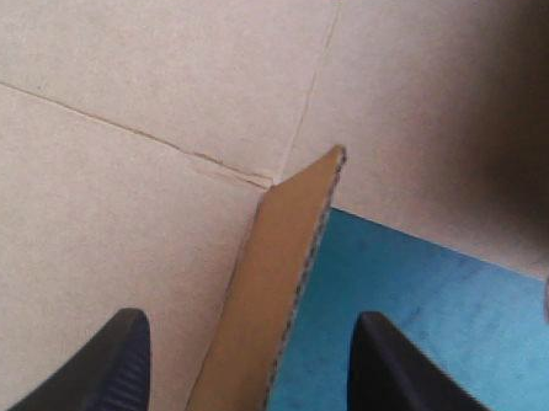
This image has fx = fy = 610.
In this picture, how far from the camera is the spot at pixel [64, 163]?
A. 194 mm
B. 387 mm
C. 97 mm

A

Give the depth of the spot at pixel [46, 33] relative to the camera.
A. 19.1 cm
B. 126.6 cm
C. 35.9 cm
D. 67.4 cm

A

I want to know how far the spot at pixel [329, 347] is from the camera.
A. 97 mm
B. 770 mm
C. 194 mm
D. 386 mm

C

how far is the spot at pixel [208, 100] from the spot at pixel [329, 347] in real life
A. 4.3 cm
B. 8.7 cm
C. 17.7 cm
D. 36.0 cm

B

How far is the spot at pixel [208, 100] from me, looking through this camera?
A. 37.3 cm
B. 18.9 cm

B

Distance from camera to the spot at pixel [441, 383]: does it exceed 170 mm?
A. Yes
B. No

B

